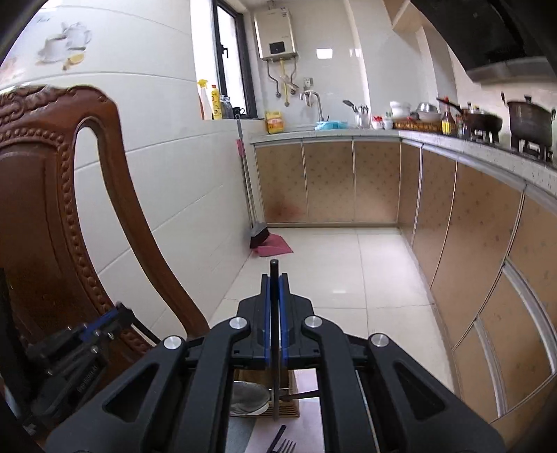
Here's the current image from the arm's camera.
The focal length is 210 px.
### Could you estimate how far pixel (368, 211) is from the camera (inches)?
64.3 in

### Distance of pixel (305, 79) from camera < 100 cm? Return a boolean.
false

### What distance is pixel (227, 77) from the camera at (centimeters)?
141.9 cm

